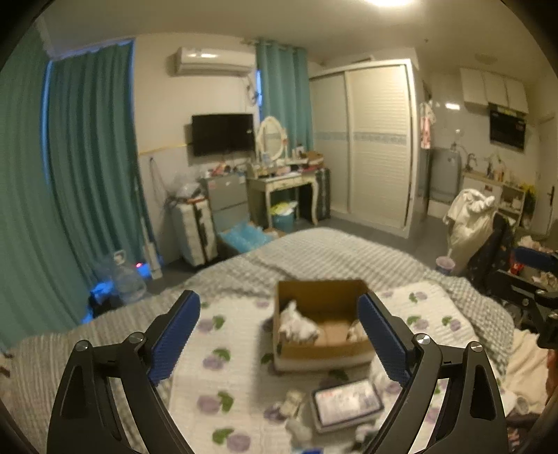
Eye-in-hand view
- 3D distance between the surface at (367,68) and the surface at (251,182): 192.5 cm
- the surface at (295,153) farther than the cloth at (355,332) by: 215.3 cm
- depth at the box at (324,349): 32.1 cm
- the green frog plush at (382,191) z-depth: no green frog plush visible
